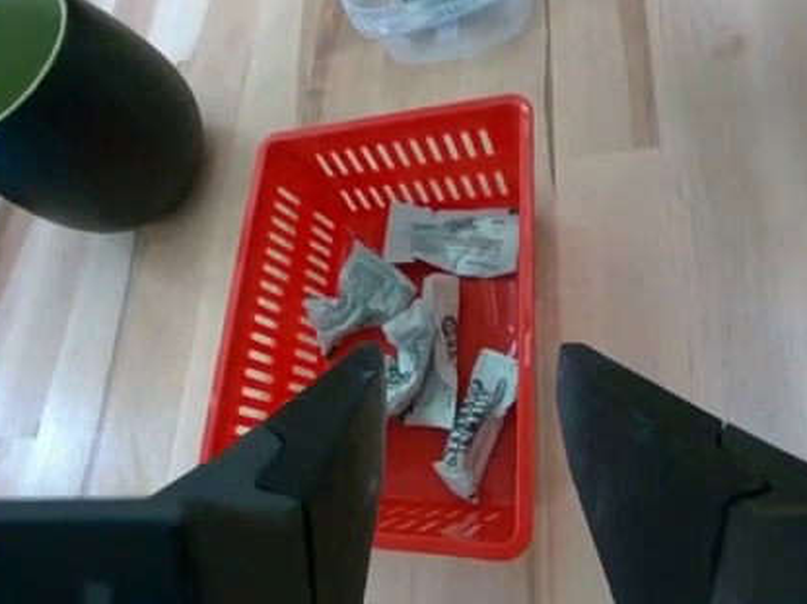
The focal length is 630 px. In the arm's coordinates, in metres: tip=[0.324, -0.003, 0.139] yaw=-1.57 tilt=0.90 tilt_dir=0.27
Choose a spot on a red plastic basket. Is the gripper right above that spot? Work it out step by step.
Red plastic basket: pixel (442, 158)
Spot straight below the gripper: (567, 491)
Error right in the picture: about -0.030 m
Error up in the picture: about 0.121 m
Picture right, in the arm's axes = (cos(yaw), sin(yaw)) = (cos(-1.57), sin(-1.57)) = (0.001, -1.000)
Picture up, in the arm's axes = (-sin(yaw), cos(yaw)) = (1.000, 0.001)
Move = error right * picture right + error up * picture up = -0.030 * (0.001, -1.000) + 0.121 * (1.000, 0.001) = (0.121, 0.030) m
New position = tip + move = (0.324, -0.003) + (0.121, 0.030) = (0.445, 0.027) m
Length of the move = sqrt(0.121^2 + 0.030^2) = 0.125 m
Lined up (within 0.02 m)? 0.125 >= 0.02, so no
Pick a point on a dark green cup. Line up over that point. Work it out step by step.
Dark green cup: pixel (57, 109)
Spot straight below the gripper: (567, 491)
Error right in the picture: about -0.179 m
Error up in the picture: about 0.143 m
Picture right, in the arm's axes = (cos(yaw), sin(yaw)) = (cos(-1.57), sin(-1.57)) = (0.001, -1.000)
Picture up, in the arm's axes = (-sin(yaw), cos(yaw)) = (1.000, 0.001)
Move = error right * picture right + error up * picture up = -0.179 * (0.001, -1.000) + 0.143 * (1.000, 0.001) = (0.143, 0.179) m
New position = tip + move = (0.324, -0.003) + (0.143, 0.179) = (0.467, 0.176) m
Length of the move = sqrt(0.143^2 + 0.179^2) = 0.229 m
Lined up already (within 0.02 m)? 0.229 >= 0.02, so no
